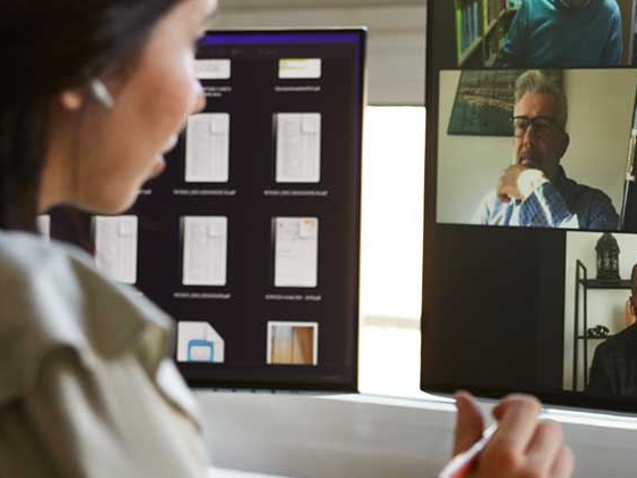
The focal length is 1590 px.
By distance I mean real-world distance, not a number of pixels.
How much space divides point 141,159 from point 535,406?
0.29 m

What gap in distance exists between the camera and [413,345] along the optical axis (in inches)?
79.8

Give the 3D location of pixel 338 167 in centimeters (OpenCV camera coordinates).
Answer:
(2, -7, 154)

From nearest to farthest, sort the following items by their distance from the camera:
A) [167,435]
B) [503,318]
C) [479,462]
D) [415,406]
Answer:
1. [167,435]
2. [479,462]
3. [503,318]
4. [415,406]

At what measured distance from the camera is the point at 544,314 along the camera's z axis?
1375mm

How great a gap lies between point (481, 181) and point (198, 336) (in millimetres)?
366

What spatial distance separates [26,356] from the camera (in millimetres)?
672

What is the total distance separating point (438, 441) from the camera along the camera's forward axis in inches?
72.2

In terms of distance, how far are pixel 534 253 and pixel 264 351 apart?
1.09ft

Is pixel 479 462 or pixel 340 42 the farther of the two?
pixel 340 42

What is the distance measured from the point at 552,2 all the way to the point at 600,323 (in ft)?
0.91

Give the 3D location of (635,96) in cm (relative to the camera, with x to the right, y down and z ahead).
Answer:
(26, -12, 131)

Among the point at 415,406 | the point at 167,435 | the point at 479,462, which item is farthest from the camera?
the point at 415,406

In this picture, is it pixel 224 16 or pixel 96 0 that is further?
pixel 224 16

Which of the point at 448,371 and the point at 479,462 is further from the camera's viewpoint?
the point at 448,371

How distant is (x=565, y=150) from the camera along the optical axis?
53.3 inches

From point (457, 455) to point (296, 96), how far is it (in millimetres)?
602

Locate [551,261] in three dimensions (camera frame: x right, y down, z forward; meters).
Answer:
(0.20, 0.02, 1.37)

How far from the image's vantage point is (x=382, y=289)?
212 cm

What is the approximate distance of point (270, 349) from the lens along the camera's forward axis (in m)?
1.59

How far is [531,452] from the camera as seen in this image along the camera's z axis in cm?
98

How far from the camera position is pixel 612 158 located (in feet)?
4.36

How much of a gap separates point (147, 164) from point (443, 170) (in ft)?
1.63
